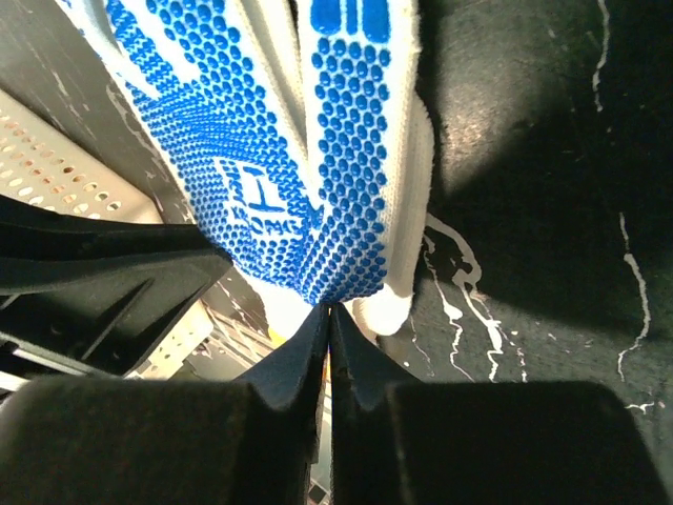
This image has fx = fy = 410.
> Is the distance from the camera to the surface at x=401, y=112 greater than the distance to the surface at x=122, y=106?
No
> For this image, determine the depth of the surface at x=538, y=145. (in inches)
The surface at x=538, y=145 sits about 3.3in away.
> Which is closer: the surface at x=358, y=371, the surface at x=231, y=242?
I'd say the surface at x=358, y=371.
> Can you tell if the surface at x=406, y=160 is more than 1.7in away from the camera?
Yes
> how far the surface at x=122, y=106 from the surface at x=358, y=371
(in inches)
approx 8.3in
